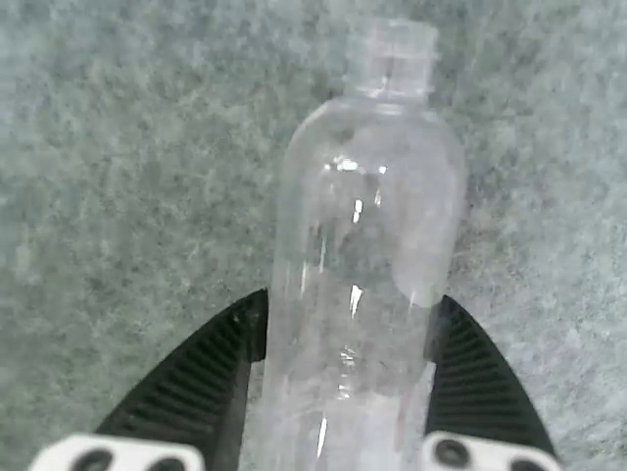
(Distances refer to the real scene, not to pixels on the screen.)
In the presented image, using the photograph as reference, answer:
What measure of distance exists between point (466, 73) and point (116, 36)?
92 mm

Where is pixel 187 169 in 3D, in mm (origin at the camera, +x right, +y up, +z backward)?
(-36, 18, -118)

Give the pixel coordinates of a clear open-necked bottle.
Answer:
(367, 226)

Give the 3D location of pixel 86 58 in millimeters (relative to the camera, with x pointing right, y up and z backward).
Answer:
(-56, 42, -105)

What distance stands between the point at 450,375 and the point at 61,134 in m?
0.109

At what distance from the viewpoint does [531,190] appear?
14.2cm

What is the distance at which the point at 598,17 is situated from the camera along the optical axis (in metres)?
0.130

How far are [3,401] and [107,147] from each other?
0.081 m

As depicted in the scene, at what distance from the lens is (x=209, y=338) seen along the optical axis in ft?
0.348

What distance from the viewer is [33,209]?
4.44 inches

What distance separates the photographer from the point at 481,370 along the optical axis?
0.326 ft

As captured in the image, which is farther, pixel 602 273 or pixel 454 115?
pixel 602 273

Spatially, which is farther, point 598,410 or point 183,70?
point 598,410

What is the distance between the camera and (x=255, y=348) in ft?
0.372

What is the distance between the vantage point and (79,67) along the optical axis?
10.6 cm

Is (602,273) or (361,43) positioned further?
(602,273)

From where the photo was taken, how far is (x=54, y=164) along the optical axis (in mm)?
111

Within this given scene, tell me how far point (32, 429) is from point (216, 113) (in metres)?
0.108
